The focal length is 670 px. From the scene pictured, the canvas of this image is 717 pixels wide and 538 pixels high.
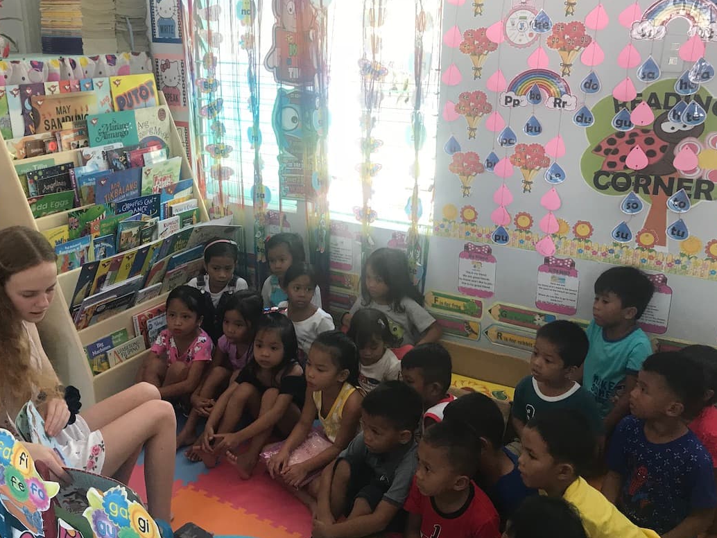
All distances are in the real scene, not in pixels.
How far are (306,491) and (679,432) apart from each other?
1191 millimetres

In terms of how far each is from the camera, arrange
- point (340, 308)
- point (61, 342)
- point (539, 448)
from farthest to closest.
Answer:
point (340, 308), point (61, 342), point (539, 448)

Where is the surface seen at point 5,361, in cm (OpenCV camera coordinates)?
(-92, 24, 171)

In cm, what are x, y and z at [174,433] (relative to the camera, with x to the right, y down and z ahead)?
(-57, 51, 207)

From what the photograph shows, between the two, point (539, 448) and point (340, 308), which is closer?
point (539, 448)

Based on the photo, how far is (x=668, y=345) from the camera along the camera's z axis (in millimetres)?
2591

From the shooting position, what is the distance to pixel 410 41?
108 inches

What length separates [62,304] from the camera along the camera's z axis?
2.48 metres

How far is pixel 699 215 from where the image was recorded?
8.02 ft

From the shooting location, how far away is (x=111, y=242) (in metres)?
2.68

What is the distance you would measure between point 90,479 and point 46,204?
1.53 meters

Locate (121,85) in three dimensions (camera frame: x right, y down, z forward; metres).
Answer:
(-1.04, -0.80, 2.89)

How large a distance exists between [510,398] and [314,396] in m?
0.87

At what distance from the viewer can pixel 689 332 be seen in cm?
255

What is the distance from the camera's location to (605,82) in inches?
97.1

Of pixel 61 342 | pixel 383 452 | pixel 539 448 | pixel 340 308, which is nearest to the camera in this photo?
pixel 539 448

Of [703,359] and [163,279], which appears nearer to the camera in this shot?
[703,359]

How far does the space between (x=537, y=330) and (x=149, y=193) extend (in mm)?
1757

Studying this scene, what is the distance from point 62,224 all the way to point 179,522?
1198 millimetres

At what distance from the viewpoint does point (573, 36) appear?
8.12ft

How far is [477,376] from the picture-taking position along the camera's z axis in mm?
3011

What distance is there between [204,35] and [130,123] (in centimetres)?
60

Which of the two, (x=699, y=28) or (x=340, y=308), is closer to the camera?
(x=699, y=28)
